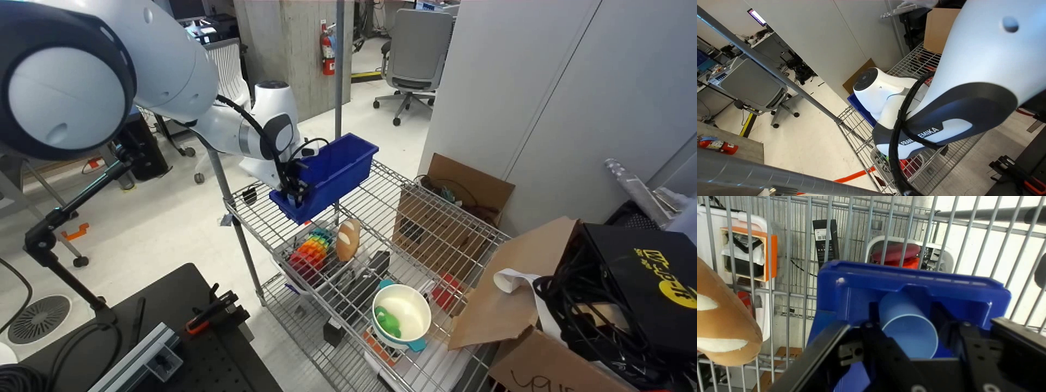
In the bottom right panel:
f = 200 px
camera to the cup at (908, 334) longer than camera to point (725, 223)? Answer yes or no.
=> No
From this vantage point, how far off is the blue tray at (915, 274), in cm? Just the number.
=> 16.6
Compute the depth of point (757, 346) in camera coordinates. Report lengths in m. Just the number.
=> 0.228
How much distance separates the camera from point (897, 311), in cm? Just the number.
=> 14.6
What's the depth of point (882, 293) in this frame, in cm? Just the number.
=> 18.4
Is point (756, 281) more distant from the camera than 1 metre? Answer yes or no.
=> No
